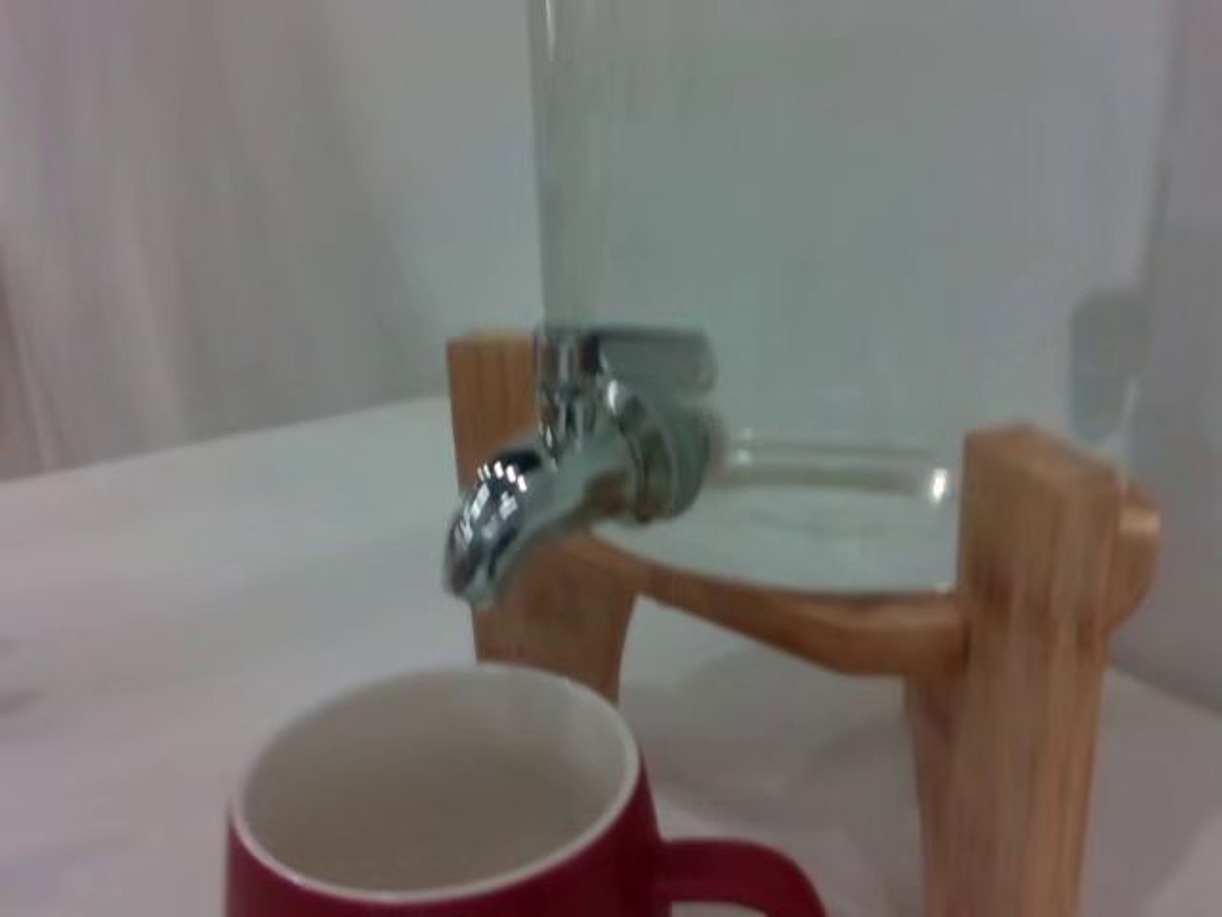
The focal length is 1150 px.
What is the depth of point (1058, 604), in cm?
22.6
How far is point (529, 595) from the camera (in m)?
0.355
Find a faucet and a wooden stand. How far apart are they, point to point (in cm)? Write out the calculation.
Faucet: at (625, 440), depth: about 25.8 cm
Wooden stand: at (999, 660), depth: about 24.3 cm
Offset in the image plane: about 9.1 cm
Depth offset = 25.8 - 24.3 = 1.5 cm
Total distance = sqrt(offset in the image plane^2 + depth offset^2) = sqrt(9.1^2 + 1.5^2) = 9.2 cm
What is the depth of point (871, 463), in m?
0.256
